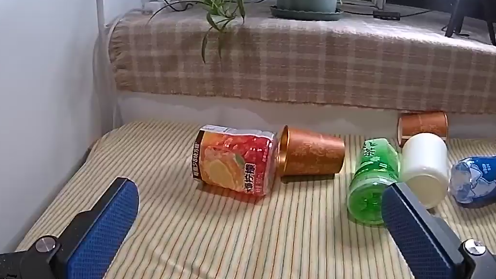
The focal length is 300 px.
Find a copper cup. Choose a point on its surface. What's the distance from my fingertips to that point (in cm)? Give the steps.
Where the fingertips would meet: pixel (255, 176), depth ≈ 13.1 cm
Copper cup: pixel (310, 151), depth ≈ 39.0 cm
Ahead = object depth - fingertip depth = 39.0 - 13.1 = 25.9 cm
Right of the fingertips ≈ 7.4 cm
Down from the fingertips ≈ 3.5 cm
Total distance = √(ahead² + right² + down²) = √(25.9² + 7.4² + 3.5²) = 27.2 cm
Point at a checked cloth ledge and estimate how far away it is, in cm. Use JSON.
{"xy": [328, 69], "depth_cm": 48.4}
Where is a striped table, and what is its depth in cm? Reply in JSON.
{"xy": [237, 272], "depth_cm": 26.3}
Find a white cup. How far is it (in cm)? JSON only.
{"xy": [426, 168], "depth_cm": 31.5}
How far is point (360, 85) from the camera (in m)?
0.485
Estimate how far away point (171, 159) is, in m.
0.448
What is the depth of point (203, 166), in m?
0.358
